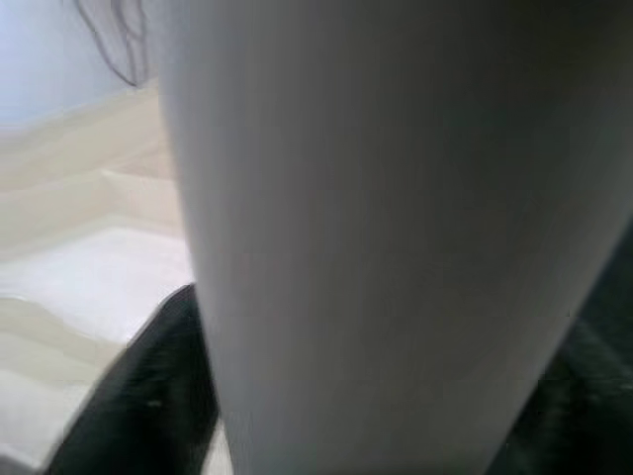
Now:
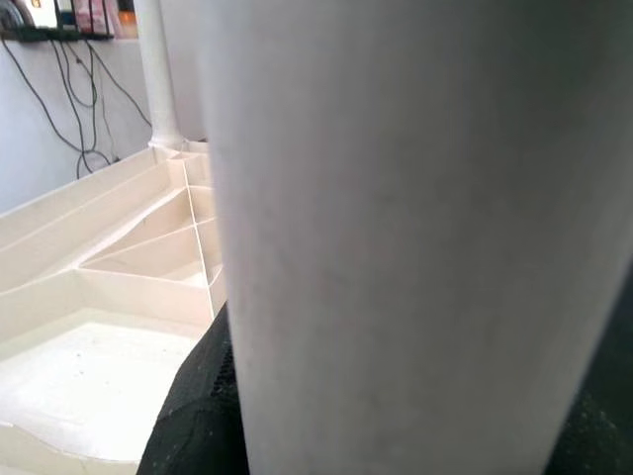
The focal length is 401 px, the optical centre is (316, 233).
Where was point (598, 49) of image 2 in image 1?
out of view
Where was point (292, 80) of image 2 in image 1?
out of view
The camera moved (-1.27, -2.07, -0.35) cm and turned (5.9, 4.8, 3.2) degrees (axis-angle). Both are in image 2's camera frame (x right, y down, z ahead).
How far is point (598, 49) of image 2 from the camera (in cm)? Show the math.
In image 1: out of view, so can't triangulate
Estimated depth: about 3.7 cm
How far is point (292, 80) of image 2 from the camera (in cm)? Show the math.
In image 1: out of view, so can't triangulate
Estimated depth: about 4.2 cm
